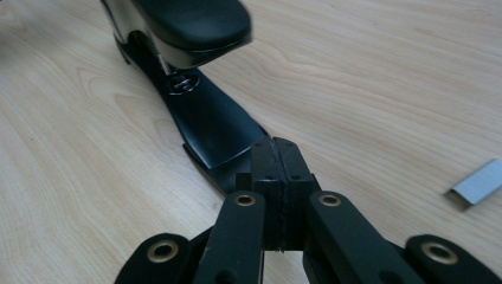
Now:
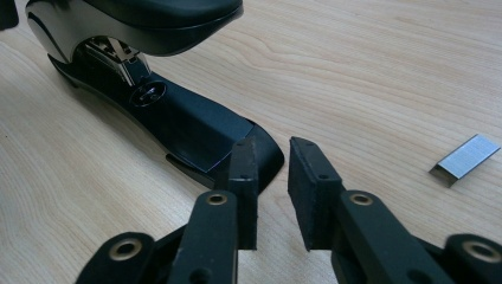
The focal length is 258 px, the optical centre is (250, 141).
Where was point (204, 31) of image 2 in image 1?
moved
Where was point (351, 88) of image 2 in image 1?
[367, 103]
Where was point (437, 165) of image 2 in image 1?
[452, 188]
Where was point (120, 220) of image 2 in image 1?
[139, 228]
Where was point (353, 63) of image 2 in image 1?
[370, 76]
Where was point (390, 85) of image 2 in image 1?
[406, 101]
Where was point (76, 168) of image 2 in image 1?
[97, 174]
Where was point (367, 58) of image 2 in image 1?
[384, 72]
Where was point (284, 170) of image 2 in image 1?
hidden
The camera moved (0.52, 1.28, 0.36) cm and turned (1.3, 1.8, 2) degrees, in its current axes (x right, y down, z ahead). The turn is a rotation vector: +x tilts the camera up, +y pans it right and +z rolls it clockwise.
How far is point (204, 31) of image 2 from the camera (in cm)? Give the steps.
Same point in image 1: it moved, so can't triangulate
Estimated depth ≈ 8.3 cm
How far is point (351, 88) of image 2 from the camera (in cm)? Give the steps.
Same point in image 1: (367, 103)
Lens distortion: small
Without the rotation = (367, 103) rotated by (-1.3, -1.8, -2) degrees = (356, 106)
Shift in y = 106 − 88 = 18 px
Pixels from centre = 106 − 141 = -35 px
Depth = (focal length × move down − pixels from centre × move ahead) ÷ shift = (258 × 1.28 − (-35) × 0.36) ÷ 18 = (330.24 − (-12.6)) ÷ 18 = 342.84 ÷ 18 = 19.0 cm
